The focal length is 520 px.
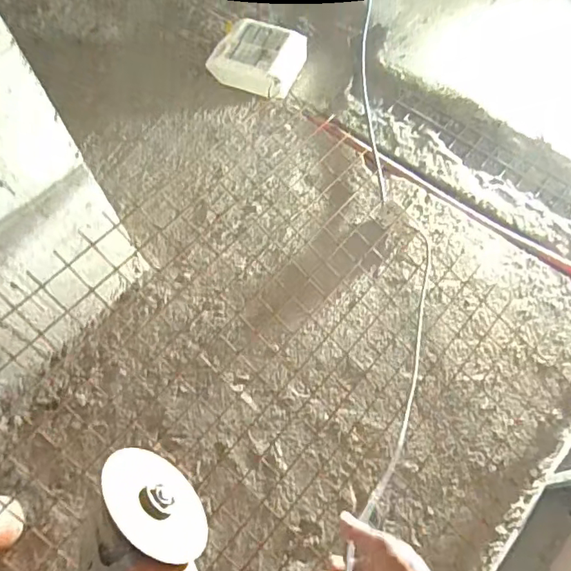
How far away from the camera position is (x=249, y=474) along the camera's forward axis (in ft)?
3.731

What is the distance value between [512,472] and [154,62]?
157.7cm

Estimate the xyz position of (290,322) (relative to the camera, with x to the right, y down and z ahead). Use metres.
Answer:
(0.014, 0.093, 1.298)

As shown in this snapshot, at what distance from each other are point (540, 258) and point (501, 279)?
12.3 centimetres

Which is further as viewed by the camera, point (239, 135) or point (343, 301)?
point (239, 135)

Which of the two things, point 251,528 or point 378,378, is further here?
point 378,378

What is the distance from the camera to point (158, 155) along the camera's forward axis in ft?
5.056

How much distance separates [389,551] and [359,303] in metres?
0.832

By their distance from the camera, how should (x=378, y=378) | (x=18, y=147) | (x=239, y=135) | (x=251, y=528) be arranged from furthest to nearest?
(x=239, y=135), (x=378, y=378), (x=251, y=528), (x=18, y=147)

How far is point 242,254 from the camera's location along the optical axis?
139.6 cm

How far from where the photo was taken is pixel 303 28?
1724mm

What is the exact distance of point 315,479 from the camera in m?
1.128

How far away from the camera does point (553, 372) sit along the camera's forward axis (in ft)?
3.990

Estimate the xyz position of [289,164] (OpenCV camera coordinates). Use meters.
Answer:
(0.010, -0.355, 1.513)

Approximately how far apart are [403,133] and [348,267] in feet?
2.039

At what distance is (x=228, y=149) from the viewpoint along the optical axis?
5.061ft

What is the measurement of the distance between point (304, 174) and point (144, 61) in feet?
2.298

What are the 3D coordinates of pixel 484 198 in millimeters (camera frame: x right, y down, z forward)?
(549, -241, 1425)

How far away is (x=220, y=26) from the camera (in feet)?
5.723

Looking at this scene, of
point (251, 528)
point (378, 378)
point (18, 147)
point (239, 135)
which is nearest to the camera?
point (18, 147)

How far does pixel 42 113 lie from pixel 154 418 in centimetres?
70.3

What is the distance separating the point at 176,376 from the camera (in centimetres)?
125.8

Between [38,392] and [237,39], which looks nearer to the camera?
[38,392]
